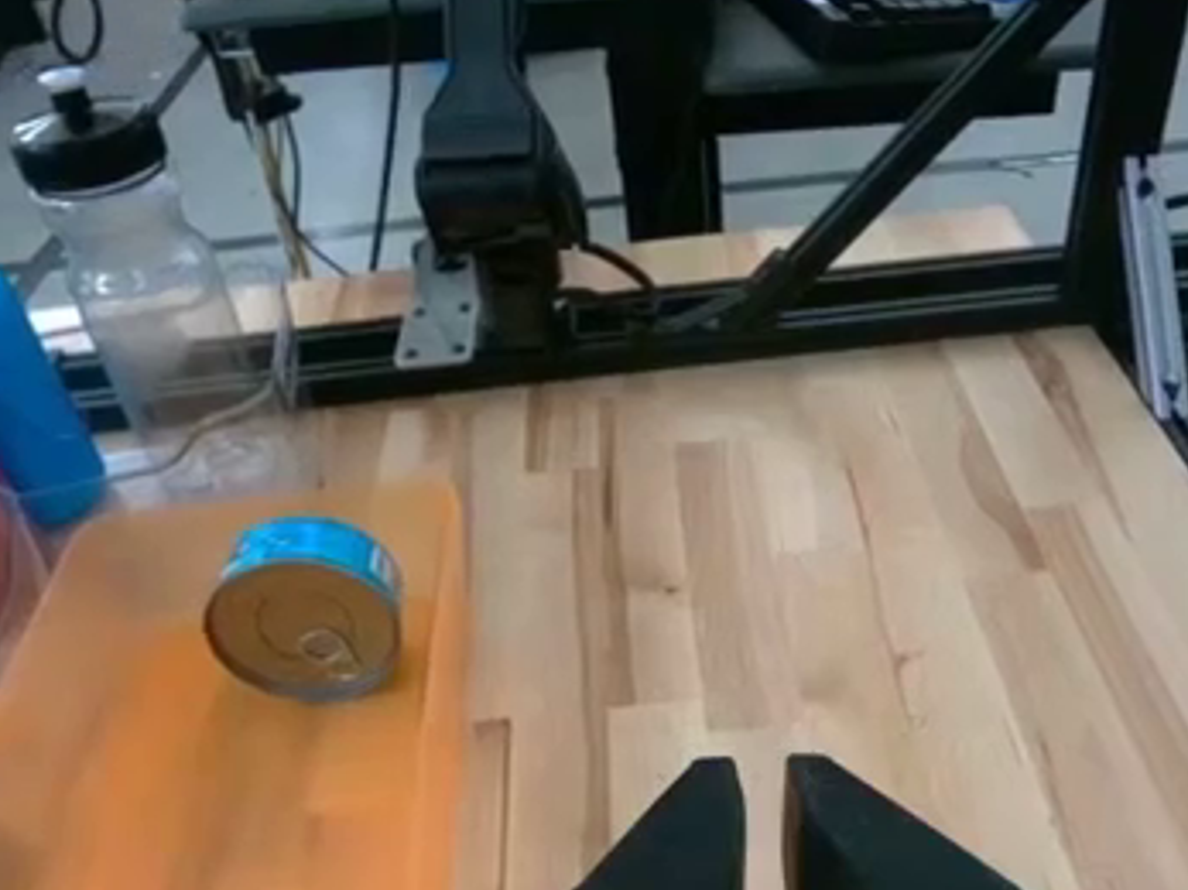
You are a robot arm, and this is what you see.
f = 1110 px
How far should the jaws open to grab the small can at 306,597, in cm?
~8.2 cm
